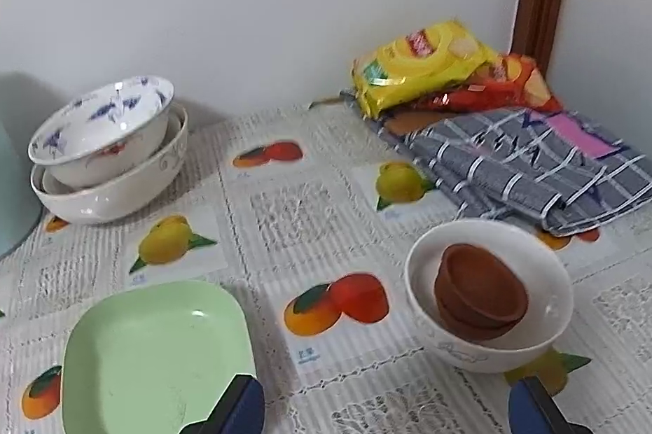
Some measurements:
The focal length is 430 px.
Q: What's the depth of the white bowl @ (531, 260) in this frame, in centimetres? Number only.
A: 32.2
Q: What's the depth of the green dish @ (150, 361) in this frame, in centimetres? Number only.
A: 27.8
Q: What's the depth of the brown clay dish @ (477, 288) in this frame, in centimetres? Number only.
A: 30.4
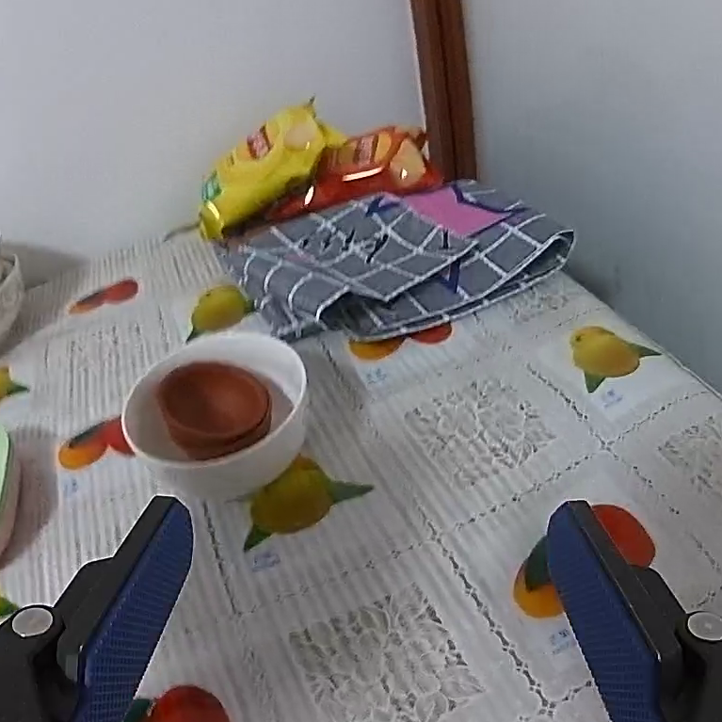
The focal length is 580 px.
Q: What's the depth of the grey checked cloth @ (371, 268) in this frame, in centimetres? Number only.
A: 49.6
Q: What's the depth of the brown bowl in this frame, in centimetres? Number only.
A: 36.5
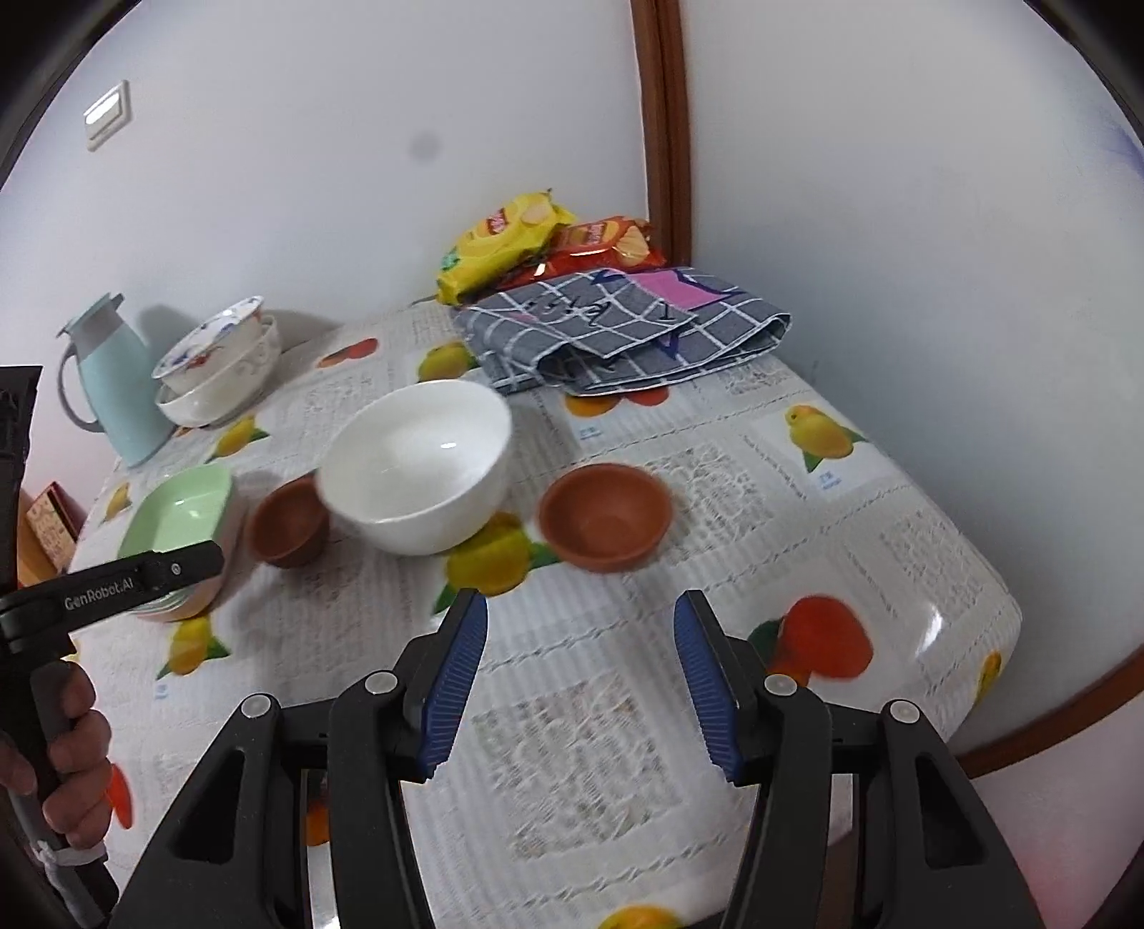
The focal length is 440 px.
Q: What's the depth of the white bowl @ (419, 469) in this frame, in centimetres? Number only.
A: 29.6
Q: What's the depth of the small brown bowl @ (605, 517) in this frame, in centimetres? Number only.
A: 25.3
